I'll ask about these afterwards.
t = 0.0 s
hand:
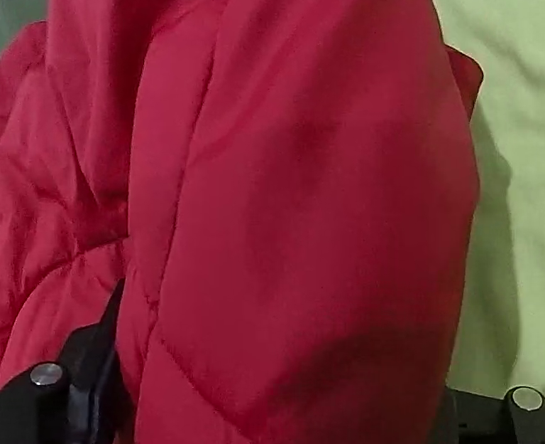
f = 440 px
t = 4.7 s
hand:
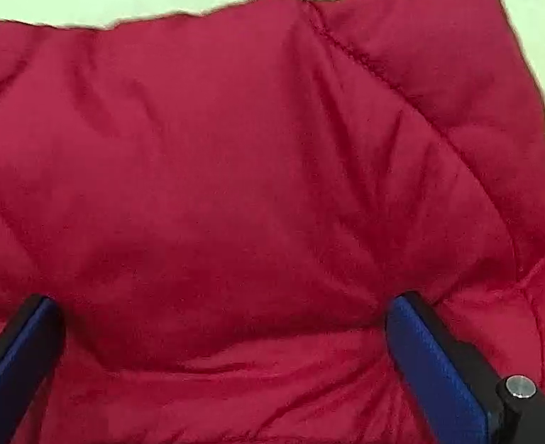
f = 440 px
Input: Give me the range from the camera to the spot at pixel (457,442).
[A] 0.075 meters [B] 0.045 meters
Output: [A]
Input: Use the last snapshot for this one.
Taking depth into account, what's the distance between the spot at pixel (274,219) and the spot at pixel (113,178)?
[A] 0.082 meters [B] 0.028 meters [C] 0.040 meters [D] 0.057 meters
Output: [C]
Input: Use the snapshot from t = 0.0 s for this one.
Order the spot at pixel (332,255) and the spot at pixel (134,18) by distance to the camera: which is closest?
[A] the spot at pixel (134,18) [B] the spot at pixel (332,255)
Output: [B]
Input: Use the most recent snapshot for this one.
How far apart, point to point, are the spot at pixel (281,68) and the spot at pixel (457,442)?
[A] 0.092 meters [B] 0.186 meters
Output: [A]
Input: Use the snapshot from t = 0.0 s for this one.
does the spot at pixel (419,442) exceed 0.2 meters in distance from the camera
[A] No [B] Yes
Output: [A]
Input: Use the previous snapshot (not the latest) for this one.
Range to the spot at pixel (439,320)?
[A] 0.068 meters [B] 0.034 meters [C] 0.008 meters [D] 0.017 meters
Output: [A]
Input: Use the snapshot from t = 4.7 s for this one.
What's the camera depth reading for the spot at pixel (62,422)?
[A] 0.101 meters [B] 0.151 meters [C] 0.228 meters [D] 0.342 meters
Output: [A]
